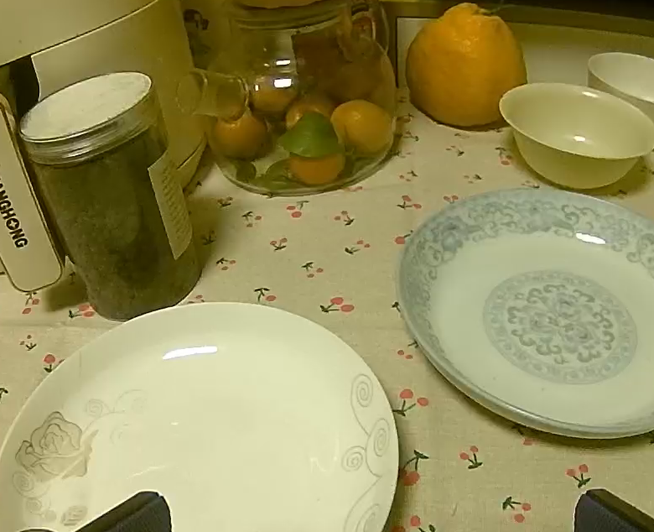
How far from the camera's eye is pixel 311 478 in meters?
0.242

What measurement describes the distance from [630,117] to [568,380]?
0.798 ft

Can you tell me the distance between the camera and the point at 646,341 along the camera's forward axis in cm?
28.6

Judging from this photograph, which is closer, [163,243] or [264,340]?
[264,340]

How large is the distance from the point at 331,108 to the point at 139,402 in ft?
0.766

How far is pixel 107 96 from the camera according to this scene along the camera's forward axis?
0.288 m

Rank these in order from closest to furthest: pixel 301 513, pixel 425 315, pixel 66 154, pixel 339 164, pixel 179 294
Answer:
pixel 301 513 → pixel 66 154 → pixel 425 315 → pixel 179 294 → pixel 339 164

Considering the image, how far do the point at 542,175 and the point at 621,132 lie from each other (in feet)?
0.238

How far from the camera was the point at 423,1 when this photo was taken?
50.9 cm

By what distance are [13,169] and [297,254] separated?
166 millimetres

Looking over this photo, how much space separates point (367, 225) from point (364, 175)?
0.054 meters

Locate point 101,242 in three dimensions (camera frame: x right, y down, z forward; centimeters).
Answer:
(-11.3, -1.4, 30.1)

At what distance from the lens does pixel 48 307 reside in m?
0.348

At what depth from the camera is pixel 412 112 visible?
1.606 ft

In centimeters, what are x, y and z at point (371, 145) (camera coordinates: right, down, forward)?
(2.9, -8.2, 41.7)

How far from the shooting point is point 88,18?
0.307 m

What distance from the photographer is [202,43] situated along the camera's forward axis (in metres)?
0.482

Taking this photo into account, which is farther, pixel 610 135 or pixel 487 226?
pixel 610 135

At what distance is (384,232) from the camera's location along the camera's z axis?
370 mm

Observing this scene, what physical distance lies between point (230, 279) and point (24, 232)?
119mm

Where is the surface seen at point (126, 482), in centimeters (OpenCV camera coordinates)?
(-8.8, 9.1, 24.8)

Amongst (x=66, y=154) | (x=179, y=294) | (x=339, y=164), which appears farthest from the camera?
(x=339, y=164)

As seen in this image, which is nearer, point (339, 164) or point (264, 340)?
point (264, 340)
